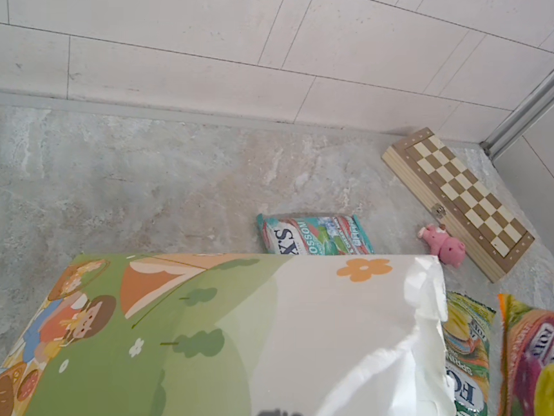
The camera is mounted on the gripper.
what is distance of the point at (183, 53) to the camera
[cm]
54.4 centimeters
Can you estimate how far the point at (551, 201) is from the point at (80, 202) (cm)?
80.7 centimeters
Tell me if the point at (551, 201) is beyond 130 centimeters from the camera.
No
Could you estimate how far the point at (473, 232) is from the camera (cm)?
64.4 centimeters
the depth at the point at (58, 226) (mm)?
428 millimeters
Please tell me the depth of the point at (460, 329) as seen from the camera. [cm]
56.1 centimeters
